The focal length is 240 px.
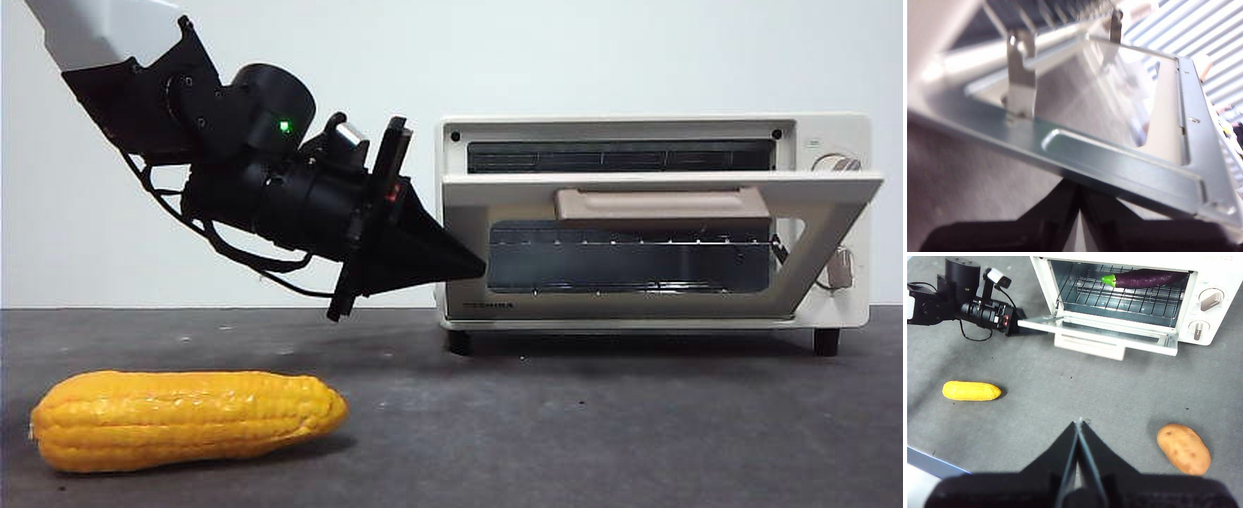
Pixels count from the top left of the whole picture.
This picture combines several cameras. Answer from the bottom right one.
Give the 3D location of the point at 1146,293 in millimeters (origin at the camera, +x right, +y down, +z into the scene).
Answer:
(157, -205, 557)

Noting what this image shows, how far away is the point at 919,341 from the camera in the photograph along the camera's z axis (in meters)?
0.662

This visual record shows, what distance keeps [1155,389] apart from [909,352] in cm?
65.2

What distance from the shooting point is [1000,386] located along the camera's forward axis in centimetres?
55.5

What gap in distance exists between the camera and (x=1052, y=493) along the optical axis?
0.200 ft

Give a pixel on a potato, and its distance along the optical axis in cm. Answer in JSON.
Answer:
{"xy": [1183, 448], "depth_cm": 38.0}

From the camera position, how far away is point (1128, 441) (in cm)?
45.3

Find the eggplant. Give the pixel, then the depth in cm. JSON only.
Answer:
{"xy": [1146, 278], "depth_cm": 50.2}

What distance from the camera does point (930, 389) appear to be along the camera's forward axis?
0.580 m

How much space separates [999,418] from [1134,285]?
42.0cm

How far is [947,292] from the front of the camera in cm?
43.9

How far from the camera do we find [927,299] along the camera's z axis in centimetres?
41.2

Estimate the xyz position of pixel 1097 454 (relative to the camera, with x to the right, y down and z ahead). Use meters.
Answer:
(0.007, 0.029, 0.092)

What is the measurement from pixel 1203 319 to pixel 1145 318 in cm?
13.4

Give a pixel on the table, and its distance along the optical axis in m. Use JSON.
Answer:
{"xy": [1064, 398], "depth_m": 0.515}

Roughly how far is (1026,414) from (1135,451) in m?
0.236

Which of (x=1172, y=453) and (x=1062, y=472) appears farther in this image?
(x=1172, y=453)

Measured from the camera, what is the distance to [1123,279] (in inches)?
21.22

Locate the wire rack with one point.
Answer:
[1117,295]

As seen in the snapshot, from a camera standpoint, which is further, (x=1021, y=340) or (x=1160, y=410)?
(x=1021, y=340)

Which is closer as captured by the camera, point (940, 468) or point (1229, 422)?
point (1229, 422)
